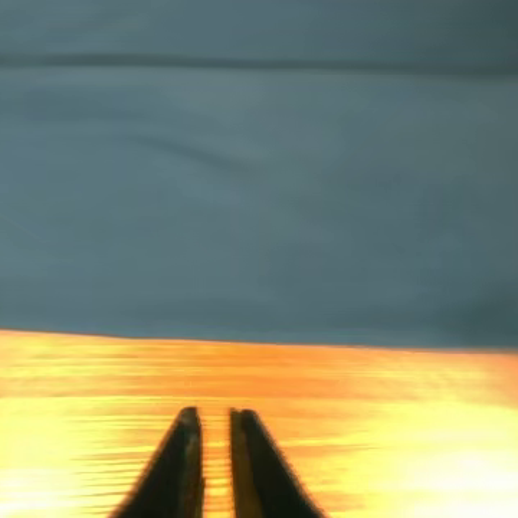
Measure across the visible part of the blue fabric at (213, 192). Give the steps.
True size ≈ 16.9 cm
Endpoints: (213, 65), (213, 338)
Size in pixels = 338 - 65 = 273 px
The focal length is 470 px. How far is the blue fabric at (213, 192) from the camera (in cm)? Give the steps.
Depth = focal length × true size / size in pixels = 470 × 16.9 / 273 = 29.1 cm
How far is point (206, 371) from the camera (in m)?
0.296
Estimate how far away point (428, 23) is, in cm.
28.4
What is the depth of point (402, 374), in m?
0.298
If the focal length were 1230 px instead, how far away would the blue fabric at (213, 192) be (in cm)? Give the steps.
Depth = focal length × true size / size in pixels = 1230 × 16.9 / 273 = 76.1 cm
